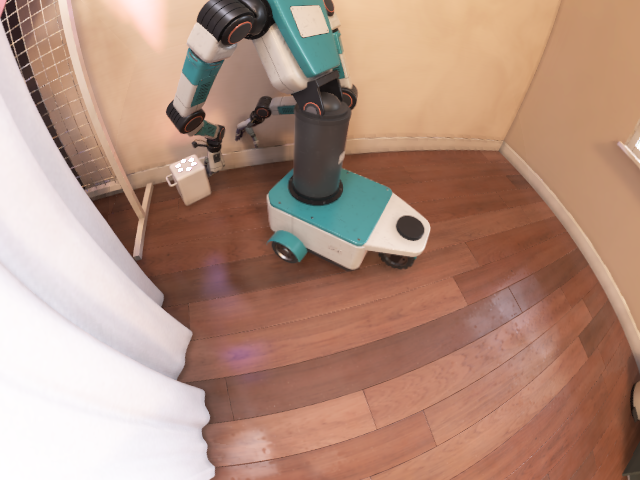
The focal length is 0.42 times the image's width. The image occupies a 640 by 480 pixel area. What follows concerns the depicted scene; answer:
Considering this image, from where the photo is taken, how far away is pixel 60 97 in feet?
2.16

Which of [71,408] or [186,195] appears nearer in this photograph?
[71,408]

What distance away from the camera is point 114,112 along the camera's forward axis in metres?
0.85

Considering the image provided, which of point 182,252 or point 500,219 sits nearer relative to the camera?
point 182,252

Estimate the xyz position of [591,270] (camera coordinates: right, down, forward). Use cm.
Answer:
(176.2, 19.8, 111.0)

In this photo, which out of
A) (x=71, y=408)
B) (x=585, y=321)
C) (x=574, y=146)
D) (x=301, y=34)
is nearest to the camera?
(x=71, y=408)

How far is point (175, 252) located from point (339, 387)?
79.6cm

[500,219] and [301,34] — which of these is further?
[500,219]

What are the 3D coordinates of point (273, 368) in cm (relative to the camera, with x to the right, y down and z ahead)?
(-14.4, 39.9, 76.6)

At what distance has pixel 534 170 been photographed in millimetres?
1495

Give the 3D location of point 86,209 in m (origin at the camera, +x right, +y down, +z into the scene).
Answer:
(-0.514, -0.067, 0.436)

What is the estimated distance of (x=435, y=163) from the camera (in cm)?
151.2

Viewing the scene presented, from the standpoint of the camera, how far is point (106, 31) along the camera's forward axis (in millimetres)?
571

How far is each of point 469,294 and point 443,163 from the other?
2.975 ft

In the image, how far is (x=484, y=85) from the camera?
1.26 meters

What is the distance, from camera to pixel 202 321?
83.0 cm

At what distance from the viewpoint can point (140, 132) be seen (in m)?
0.98

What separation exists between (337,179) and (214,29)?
0.59 m

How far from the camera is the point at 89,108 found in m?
0.59

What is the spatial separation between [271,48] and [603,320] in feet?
6.64

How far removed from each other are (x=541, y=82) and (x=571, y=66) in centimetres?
28.6

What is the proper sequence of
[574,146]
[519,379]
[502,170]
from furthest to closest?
[502,170]
[574,146]
[519,379]

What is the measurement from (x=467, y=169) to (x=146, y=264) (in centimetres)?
184.0
